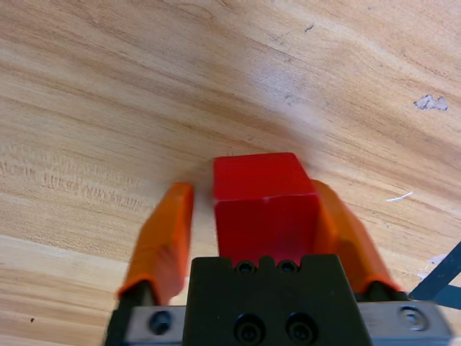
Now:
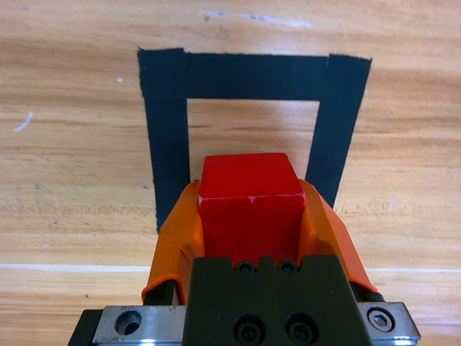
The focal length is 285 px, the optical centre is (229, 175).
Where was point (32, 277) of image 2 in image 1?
hidden
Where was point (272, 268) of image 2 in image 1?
on the gripper
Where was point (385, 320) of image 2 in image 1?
on the gripper
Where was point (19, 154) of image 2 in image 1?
[370, 217]
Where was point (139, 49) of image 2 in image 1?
out of view
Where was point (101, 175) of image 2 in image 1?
[412, 247]
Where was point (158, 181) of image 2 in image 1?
[445, 261]
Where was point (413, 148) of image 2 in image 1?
out of view
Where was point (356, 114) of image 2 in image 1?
out of view
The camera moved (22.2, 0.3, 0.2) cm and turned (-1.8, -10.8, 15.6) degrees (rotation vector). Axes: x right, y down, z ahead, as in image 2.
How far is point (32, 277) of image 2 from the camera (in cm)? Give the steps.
In image 1: hidden, so can't triangulate
Estimated depth ≈ 18.7 cm
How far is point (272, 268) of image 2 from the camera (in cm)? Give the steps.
In image 1: it moves with the camera, so can't triangulate
Estimated depth ≈ 7.2 cm
